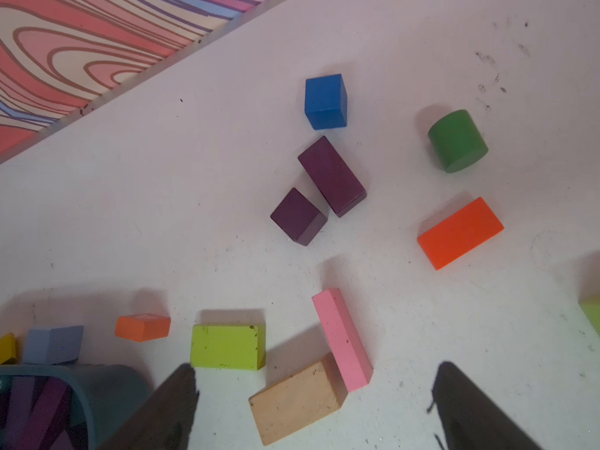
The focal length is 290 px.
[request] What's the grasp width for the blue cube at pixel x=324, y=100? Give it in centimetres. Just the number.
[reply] 3.5
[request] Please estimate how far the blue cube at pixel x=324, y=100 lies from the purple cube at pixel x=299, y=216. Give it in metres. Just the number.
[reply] 0.092
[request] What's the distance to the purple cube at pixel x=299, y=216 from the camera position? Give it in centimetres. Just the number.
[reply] 22.4
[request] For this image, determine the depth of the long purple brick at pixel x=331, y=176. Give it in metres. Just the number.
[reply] 0.237
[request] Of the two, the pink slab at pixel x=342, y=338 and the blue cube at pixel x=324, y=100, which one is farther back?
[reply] blue cube
